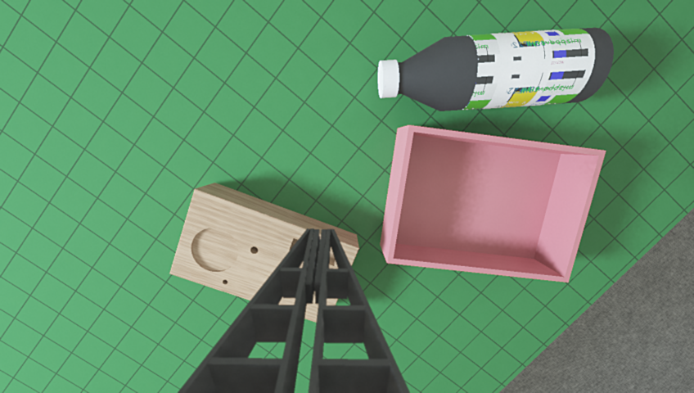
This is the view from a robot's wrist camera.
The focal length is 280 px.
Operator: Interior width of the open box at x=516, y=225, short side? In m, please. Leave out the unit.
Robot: 0.114
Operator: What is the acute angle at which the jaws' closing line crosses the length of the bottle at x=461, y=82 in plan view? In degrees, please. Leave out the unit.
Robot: 5
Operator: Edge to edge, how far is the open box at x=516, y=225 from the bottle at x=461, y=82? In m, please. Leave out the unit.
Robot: 0.017
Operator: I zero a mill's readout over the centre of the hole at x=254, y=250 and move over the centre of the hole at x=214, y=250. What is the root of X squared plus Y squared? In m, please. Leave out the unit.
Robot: 0.036
